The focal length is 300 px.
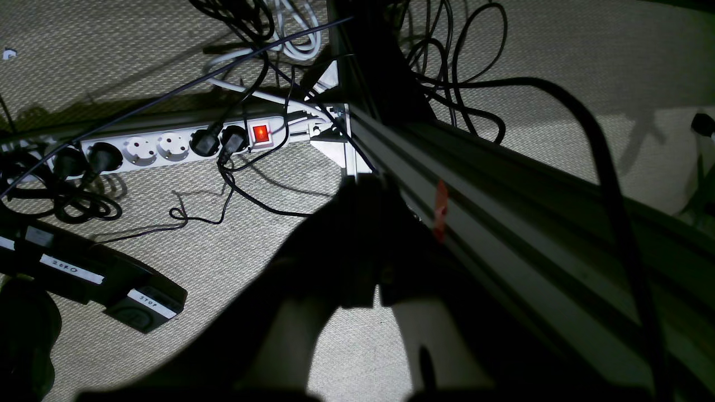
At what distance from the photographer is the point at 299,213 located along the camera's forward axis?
458mm

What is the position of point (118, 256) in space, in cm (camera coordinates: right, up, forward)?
(-33.8, -7.2, 41.5)

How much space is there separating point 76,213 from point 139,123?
166 mm

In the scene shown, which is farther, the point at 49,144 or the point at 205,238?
the point at 205,238

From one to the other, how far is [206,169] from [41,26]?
0.670 ft

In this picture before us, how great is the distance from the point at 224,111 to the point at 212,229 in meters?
0.189

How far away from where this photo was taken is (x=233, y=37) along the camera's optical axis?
325 mm

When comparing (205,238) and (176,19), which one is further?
(205,238)

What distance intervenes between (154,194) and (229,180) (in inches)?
3.91

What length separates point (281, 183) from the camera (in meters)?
0.432

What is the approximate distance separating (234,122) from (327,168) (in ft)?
0.462

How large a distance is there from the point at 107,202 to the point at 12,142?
108mm

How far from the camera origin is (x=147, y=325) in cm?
43.7

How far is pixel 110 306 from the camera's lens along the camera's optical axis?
413 mm

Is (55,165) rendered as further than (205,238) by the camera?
No

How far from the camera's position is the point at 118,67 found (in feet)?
1.051

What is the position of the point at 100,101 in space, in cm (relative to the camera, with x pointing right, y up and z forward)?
(-29.0, 11.3, 33.1)

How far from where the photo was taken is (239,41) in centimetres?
32.8

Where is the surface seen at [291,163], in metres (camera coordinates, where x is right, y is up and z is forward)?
(-0.100, 0.057, 0.421)

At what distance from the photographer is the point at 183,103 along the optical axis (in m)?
0.342

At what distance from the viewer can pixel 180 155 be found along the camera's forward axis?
1.073 feet
